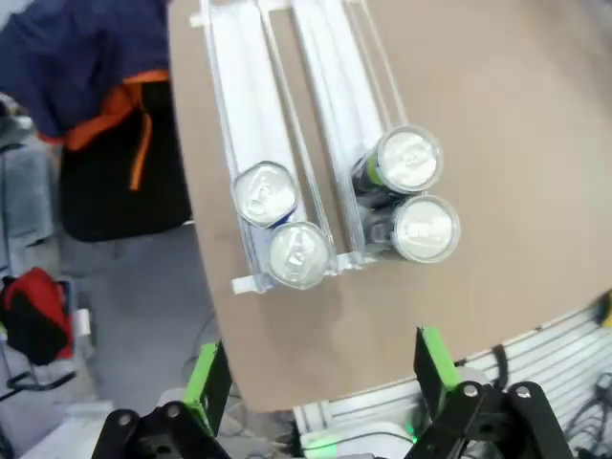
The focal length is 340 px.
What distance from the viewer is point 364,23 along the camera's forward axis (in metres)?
0.412

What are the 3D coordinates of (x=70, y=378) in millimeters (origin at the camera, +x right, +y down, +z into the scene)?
(-1068, 575, 1183)

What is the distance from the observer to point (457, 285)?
1.370ft

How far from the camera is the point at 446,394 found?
0.312 ft

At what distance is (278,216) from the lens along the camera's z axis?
25.9 cm

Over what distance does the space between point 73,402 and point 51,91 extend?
4.485 feet

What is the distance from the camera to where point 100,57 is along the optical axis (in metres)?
0.629

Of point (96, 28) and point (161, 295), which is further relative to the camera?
point (161, 295)

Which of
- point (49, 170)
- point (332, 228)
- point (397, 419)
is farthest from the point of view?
point (49, 170)

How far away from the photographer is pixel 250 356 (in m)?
0.401

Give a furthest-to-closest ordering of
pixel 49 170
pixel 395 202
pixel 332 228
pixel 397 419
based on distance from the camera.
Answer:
pixel 49 170 → pixel 397 419 → pixel 332 228 → pixel 395 202

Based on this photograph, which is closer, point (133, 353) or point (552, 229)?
point (552, 229)

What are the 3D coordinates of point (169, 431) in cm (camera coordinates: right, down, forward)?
(-4.0, 5.2, 8.3)

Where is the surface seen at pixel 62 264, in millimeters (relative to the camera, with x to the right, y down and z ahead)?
(-1115, 75, 1261)

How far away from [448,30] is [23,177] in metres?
1.576

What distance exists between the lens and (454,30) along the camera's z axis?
0.423 m

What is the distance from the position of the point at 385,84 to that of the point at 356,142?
0.098m

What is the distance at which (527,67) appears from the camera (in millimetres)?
433

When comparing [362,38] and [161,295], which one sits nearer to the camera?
[362,38]

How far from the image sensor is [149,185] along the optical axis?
87.0 cm

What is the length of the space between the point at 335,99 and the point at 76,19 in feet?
2.233

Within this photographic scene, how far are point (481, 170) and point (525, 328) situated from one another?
0.770 ft

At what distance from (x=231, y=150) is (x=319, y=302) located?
210 mm
